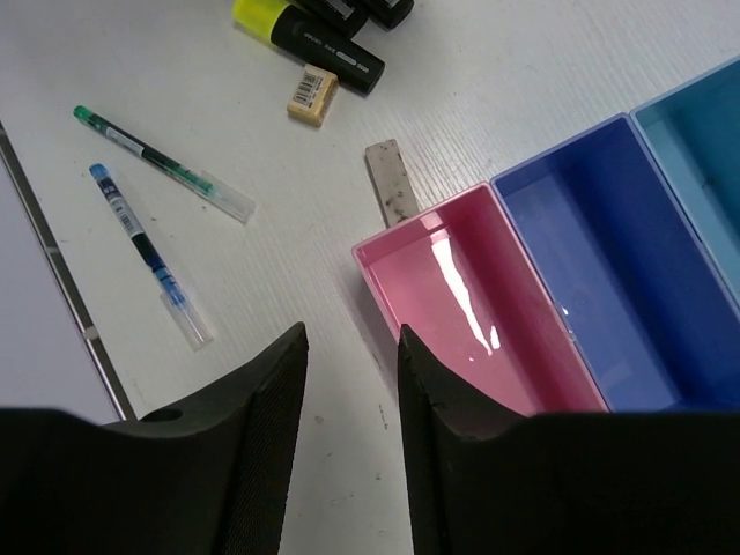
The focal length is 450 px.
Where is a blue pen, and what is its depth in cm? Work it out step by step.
Position in the image: (176, 301)
Endpoints: (92, 167), (203, 344)
Apparent size = √((203 - 92)² + (344 - 167)²) = 209 px
Actual size ≈ 14.1 cm
Depth = focal length × actual size / apparent size = 450 × 14.1 / 209 = 30.4 cm
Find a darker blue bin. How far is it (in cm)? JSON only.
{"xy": [638, 291], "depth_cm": 27.1}
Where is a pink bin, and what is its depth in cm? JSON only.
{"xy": [451, 274], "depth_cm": 28.2}
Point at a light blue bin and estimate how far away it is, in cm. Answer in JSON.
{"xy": [689, 127], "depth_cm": 27.3}
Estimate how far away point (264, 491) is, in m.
0.09
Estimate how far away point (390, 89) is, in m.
0.30
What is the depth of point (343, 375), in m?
0.29
